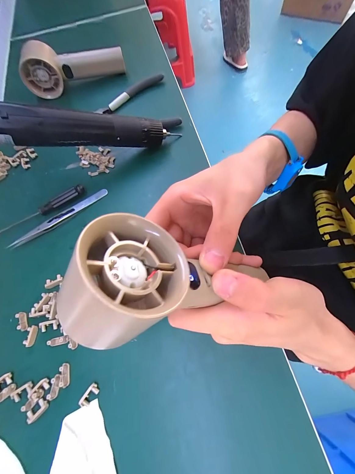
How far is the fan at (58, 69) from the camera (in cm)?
33.7
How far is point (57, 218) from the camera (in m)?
0.248
